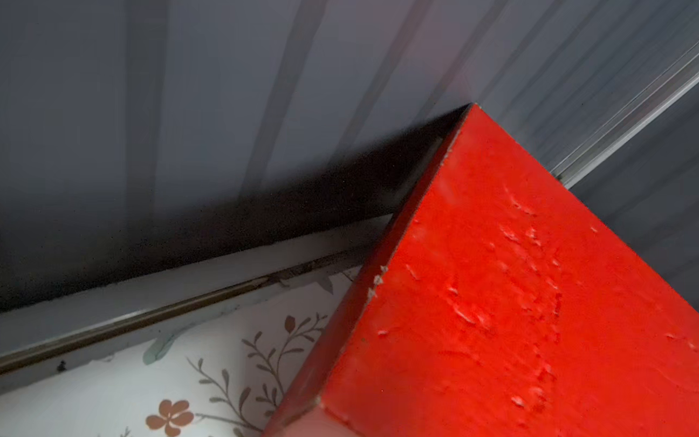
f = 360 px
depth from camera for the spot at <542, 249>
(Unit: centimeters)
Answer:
around 21 centimeters
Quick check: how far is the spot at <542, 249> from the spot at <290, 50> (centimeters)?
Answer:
around 17 centimeters
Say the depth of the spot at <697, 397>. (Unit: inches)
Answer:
around 8 inches
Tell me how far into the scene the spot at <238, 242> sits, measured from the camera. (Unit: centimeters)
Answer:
around 28 centimeters
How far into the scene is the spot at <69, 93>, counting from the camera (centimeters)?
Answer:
around 15 centimeters
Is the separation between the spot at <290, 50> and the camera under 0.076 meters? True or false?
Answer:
false
